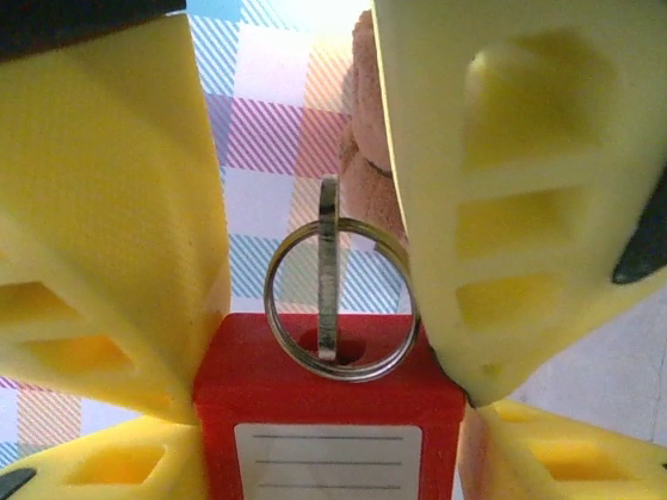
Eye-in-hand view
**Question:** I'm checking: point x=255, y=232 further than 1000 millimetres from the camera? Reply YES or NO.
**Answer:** NO

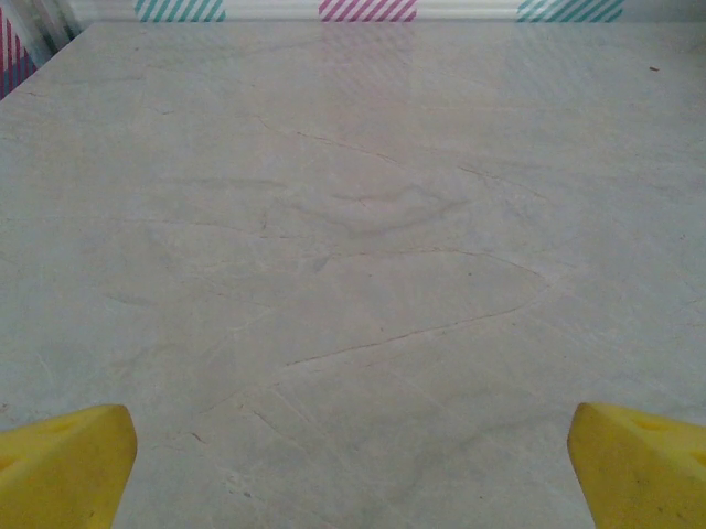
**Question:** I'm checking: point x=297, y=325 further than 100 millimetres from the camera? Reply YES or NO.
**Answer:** YES

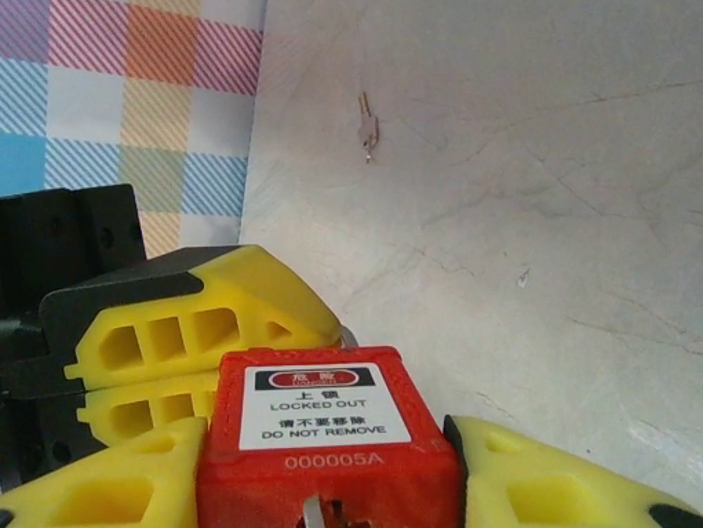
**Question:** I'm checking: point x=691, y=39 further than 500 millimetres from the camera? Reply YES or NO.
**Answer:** NO

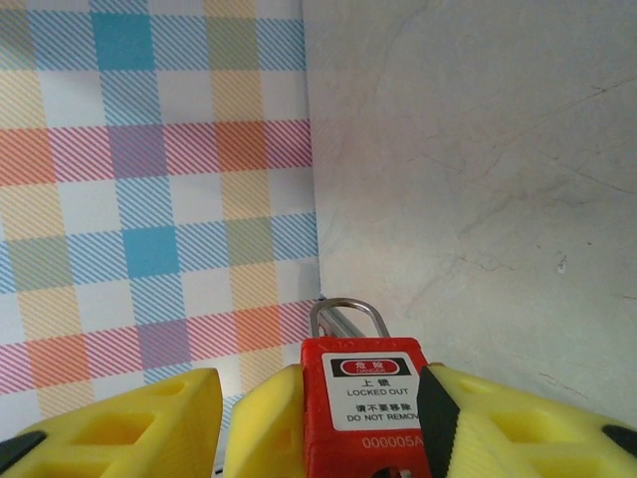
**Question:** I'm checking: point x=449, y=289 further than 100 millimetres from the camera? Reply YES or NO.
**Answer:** YES

